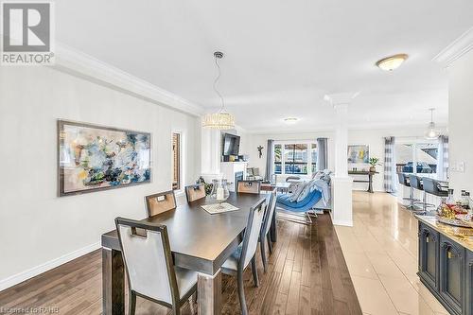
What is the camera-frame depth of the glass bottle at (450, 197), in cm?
208.8
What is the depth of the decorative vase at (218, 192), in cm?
247.9
